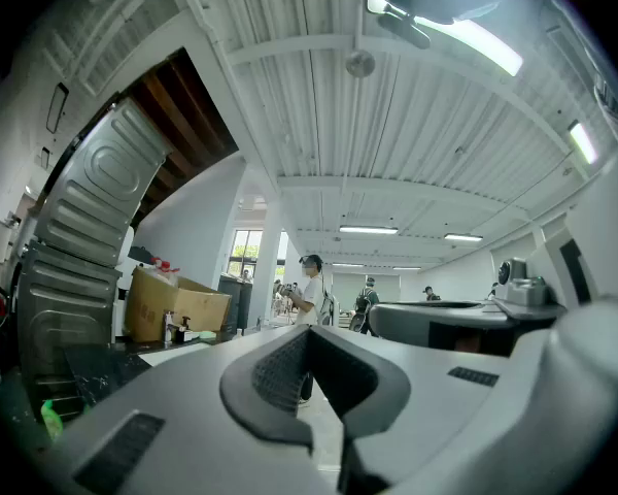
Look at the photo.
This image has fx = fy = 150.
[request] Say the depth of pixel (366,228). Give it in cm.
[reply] About 285.5cm from the camera.
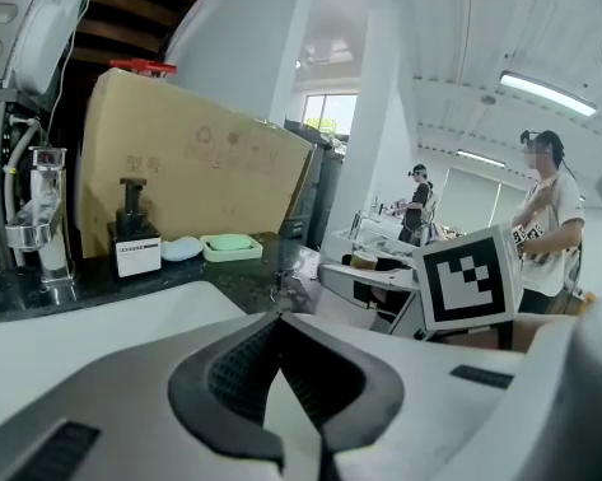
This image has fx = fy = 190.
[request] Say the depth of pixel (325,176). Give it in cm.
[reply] About 144.0cm from the camera.
